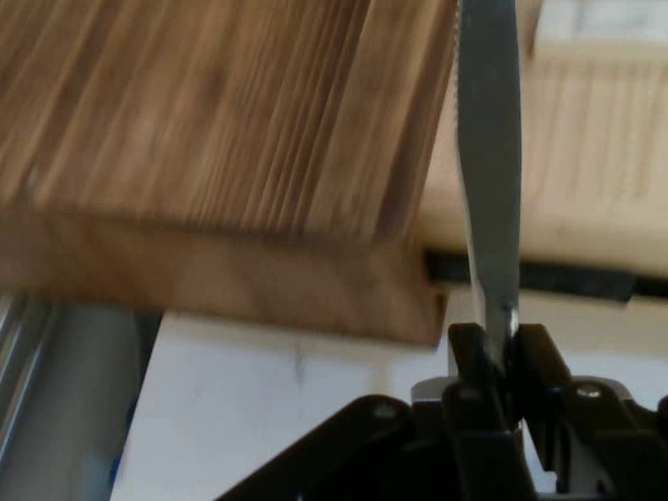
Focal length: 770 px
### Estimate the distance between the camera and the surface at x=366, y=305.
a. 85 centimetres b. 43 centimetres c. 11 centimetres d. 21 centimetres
b.

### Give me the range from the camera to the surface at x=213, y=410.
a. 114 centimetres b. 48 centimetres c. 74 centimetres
b.

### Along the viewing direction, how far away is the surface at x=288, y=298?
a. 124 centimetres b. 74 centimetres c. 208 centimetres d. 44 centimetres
d.

